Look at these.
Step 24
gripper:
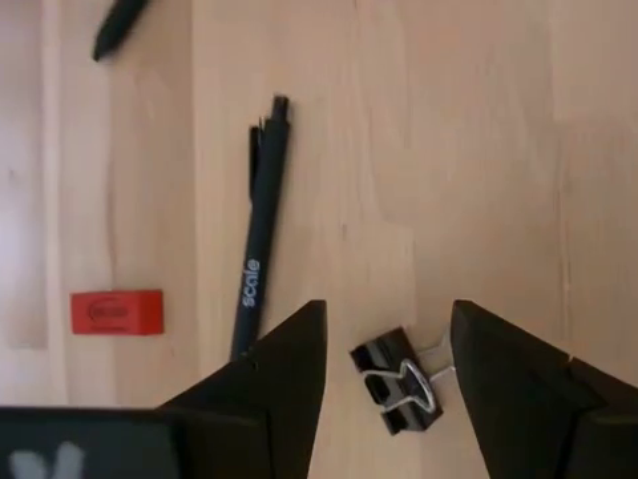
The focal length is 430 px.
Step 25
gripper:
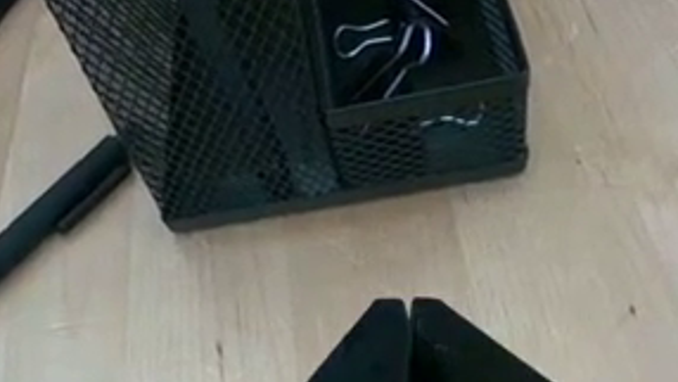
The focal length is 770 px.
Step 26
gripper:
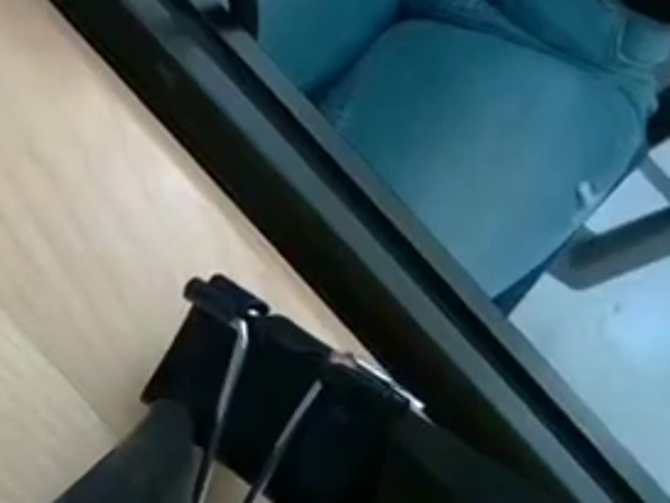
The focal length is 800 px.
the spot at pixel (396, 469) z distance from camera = 9.1 cm.
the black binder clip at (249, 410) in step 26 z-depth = 10.7 cm.
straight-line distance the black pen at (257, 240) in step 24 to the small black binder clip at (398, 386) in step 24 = 7.1 cm.
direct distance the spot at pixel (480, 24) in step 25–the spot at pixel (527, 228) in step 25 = 7.2 cm.
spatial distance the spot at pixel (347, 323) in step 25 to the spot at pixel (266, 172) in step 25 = 4.6 cm.
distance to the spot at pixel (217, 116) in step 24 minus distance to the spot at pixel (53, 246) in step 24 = -3.0 cm.
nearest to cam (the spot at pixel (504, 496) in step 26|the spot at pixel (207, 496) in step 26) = The spot at pixel (504, 496) in step 26.
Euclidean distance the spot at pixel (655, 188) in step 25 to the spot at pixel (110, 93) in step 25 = 14.1 cm.
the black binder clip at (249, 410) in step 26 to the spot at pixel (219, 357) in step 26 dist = 0.8 cm.
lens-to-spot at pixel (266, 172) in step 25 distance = 20.7 cm.
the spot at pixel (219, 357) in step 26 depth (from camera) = 10.7 cm.
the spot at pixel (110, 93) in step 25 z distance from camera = 18.1 cm.
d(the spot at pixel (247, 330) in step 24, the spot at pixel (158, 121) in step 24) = 9.9 cm.
